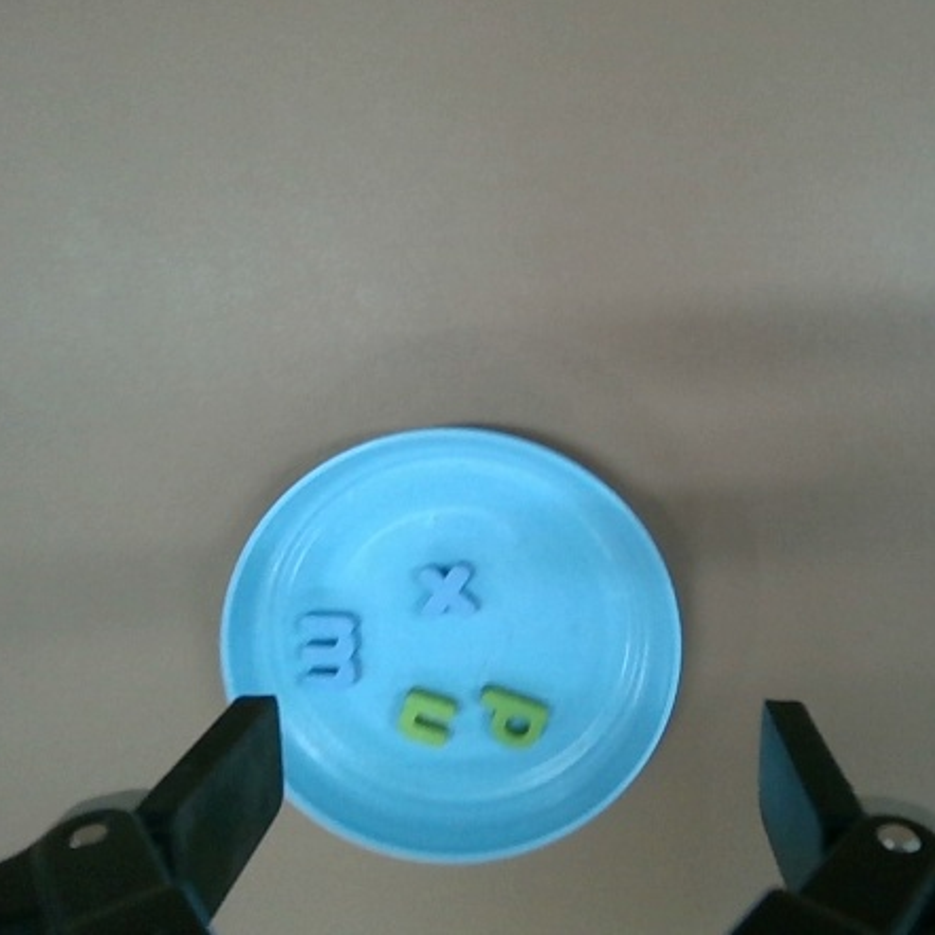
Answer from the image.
tool tip to the blue plate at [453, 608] along axis (cm) ... 20.3
the blue plate L/R of the jaws ... left
